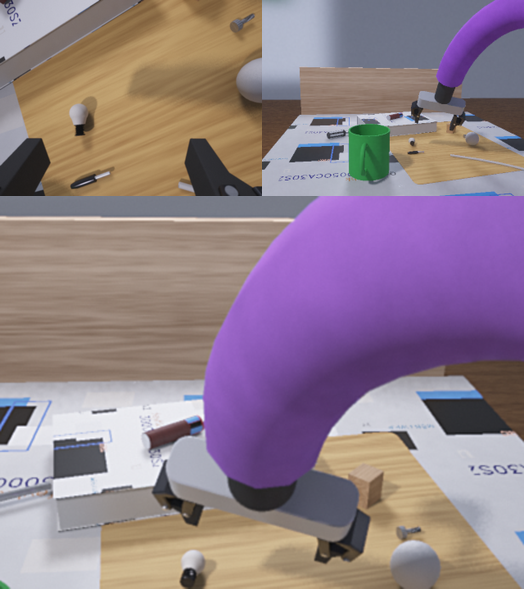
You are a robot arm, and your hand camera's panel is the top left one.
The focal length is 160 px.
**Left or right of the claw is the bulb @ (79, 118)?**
Left for the bulb @ (79, 118).

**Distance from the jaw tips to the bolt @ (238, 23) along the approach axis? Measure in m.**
0.103 m.

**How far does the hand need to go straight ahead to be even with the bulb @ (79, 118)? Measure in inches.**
About 2.6 in, forward only.

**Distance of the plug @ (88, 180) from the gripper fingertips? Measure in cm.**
Around 9.2 cm, I'd say.

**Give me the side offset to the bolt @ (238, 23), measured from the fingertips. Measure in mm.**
Close to 115 mm to the right.

